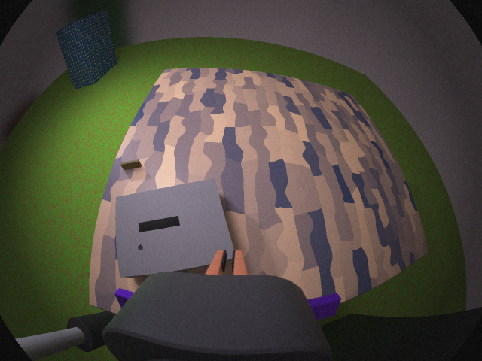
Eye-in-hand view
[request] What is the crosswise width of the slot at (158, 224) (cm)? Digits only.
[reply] 2
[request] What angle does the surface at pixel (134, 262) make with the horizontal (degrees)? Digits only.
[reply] 0
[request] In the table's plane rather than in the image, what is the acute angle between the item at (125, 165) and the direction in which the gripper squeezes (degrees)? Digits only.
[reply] 12
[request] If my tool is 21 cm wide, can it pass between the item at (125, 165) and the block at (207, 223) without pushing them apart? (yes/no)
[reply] no
